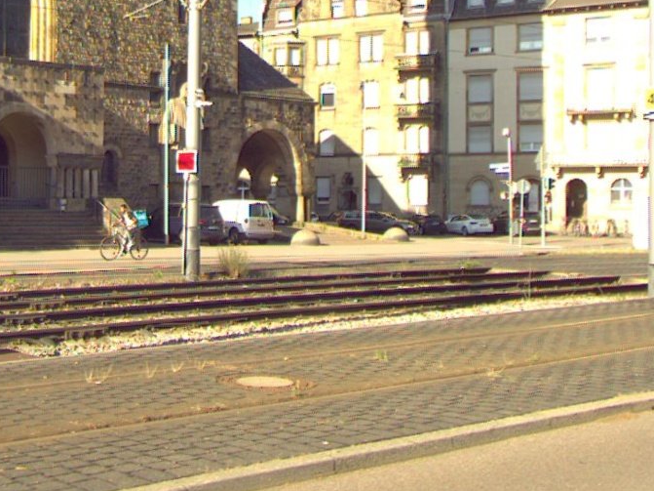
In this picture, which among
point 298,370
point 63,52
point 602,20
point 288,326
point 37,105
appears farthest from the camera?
point 602,20

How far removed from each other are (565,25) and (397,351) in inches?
2662

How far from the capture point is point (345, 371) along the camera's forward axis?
839 cm

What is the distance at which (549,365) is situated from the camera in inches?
358

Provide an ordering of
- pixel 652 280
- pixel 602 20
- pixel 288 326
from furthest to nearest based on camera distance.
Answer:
pixel 602 20 > pixel 652 280 > pixel 288 326

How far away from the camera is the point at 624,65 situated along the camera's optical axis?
72.5 m

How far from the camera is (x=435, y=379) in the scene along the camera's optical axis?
26.9 ft

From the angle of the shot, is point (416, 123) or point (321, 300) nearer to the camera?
point (321, 300)

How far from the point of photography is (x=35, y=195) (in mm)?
37269

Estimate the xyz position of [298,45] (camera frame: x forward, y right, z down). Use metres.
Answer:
(79.43, -2.38, -15.64)

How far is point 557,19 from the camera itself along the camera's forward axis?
73.6 meters

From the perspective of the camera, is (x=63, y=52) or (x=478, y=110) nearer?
(x=63, y=52)

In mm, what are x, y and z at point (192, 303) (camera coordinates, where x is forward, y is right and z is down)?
(14498, -2019, 850)

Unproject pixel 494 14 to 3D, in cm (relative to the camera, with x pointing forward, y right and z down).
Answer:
(7483, 1190, -1639)

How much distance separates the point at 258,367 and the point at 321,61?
7210 cm

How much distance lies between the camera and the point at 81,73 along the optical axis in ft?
120

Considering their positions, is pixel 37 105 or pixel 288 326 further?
pixel 37 105

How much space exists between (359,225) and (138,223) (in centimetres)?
2459

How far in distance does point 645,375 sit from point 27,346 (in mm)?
5992

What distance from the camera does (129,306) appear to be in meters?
13.6

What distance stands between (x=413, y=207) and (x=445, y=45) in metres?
12.0

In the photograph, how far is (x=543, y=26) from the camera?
7397 centimetres

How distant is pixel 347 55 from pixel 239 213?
132ft
